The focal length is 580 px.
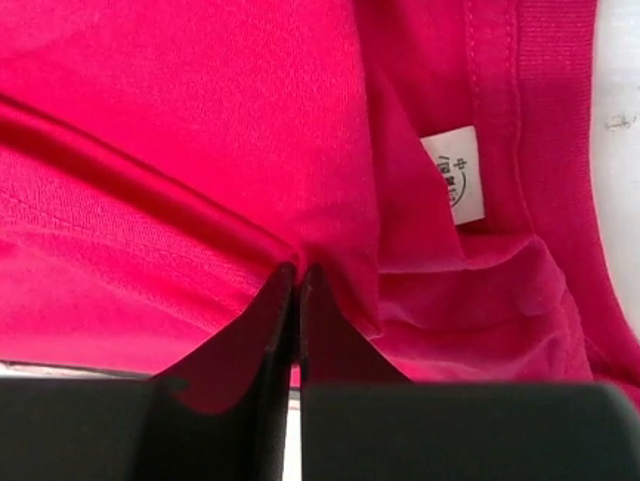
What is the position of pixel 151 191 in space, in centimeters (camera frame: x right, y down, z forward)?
(-4.8, -1.4, 16.4)

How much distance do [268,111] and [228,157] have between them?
2.0 cm

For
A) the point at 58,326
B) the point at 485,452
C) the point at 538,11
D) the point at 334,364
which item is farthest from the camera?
the point at 58,326

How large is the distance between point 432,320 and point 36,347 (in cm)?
20.3

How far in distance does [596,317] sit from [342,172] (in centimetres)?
8.8

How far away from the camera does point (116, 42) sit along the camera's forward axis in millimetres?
135

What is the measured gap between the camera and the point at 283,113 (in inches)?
5.20

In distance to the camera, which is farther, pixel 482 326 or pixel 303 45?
pixel 482 326

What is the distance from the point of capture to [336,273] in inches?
5.90

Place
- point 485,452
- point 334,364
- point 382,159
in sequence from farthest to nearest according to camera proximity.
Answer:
1. point 382,159
2. point 334,364
3. point 485,452

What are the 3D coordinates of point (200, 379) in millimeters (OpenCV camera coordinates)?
(-16, 18, 78)

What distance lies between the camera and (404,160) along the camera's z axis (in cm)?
14.0

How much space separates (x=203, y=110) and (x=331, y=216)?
0.134ft

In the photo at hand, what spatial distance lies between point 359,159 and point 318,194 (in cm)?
1.4

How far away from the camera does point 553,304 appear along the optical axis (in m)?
0.148

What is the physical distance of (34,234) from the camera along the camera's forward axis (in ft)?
0.605

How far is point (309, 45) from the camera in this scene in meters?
0.120

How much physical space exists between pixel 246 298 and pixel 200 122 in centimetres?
5.4

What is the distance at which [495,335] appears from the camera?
15.5cm

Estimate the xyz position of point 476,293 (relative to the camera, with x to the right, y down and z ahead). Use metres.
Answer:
(0.042, 0.014, 0.154)

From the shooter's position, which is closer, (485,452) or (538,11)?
(485,452)

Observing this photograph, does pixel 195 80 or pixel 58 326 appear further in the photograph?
pixel 58 326

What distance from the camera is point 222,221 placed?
6.38 inches
